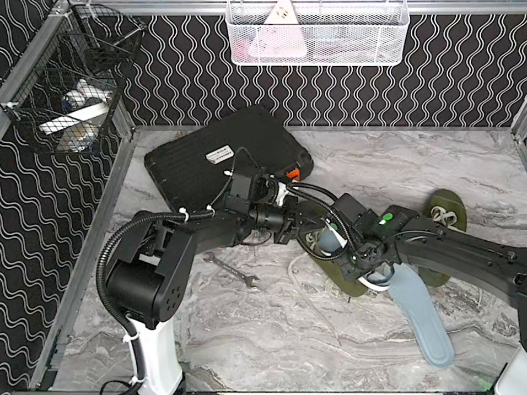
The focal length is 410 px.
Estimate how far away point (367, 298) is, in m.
0.910
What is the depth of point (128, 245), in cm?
53.7
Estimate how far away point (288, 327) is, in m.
0.869
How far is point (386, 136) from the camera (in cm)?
121.9
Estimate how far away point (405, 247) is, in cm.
61.3
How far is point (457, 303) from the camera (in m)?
0.901
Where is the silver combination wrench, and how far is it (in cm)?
(249, 279), 92.7 cm
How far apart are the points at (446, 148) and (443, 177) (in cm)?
11.0
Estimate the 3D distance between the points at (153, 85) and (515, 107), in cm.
104.7
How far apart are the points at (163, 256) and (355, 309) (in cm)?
50.7
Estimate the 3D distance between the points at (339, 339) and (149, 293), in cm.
48.2
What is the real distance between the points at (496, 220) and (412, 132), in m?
0.348
